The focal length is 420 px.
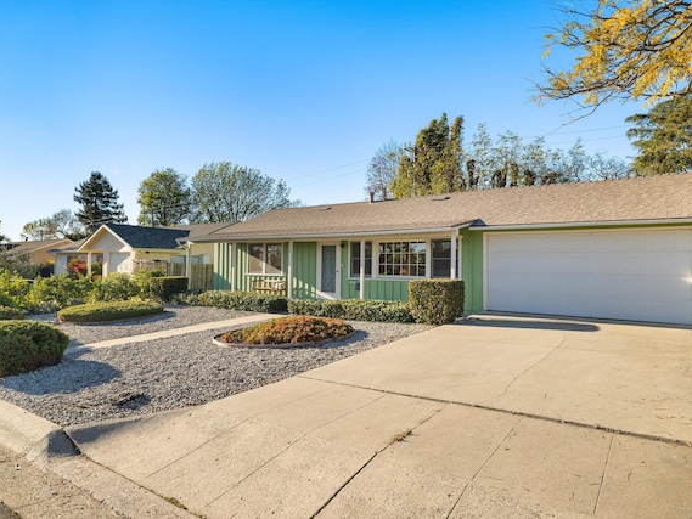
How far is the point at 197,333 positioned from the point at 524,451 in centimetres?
769

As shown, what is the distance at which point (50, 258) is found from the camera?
41.3 meters

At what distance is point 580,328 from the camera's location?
9.05m

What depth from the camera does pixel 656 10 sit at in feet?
13.4

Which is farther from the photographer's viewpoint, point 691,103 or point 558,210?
point 691,103

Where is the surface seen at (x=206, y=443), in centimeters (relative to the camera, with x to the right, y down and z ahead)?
(-124, 163, 372)

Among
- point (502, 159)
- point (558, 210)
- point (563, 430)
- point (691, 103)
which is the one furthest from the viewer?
point (502, 159)

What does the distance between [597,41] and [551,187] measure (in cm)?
1024

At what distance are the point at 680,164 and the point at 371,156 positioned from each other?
66.5 feet

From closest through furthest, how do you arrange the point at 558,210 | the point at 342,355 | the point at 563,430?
the point at 563,430, the point at 342,355, the point at 558,210

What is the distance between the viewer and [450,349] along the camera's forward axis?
7.28 m

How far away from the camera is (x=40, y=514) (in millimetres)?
2815

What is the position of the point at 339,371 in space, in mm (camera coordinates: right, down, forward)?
(-88, 1610, 6024)

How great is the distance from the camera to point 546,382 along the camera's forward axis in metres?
5.18

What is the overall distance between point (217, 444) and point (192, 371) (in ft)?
8.70

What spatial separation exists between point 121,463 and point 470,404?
11.0 ft

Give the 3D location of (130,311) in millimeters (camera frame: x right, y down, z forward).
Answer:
(-6065, 1471, 11780)

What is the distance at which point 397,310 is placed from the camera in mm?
10698

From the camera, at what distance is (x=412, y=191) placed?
31.4 metres

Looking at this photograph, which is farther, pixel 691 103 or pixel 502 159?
pixel 502 159

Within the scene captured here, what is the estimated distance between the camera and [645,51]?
14.0 feet

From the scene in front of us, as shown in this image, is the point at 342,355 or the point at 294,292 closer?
the point at 342,355

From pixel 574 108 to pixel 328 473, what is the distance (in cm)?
477
